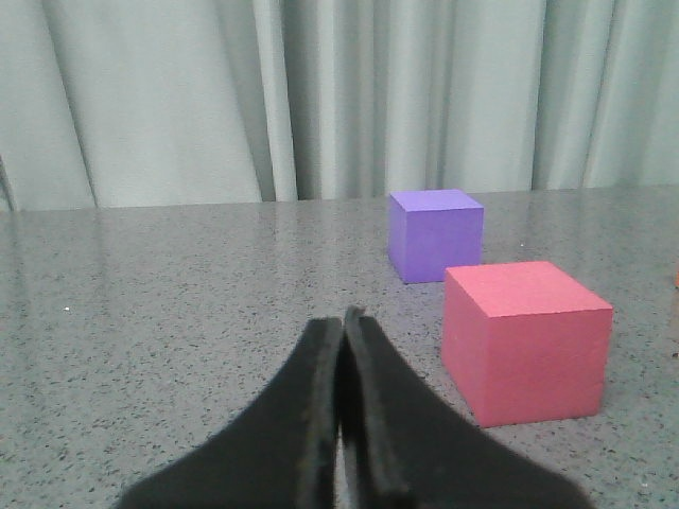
Give the pixel coordinates of a pink cube. It may not be in the frame, in which case answer "can't see it".
(527, 339)
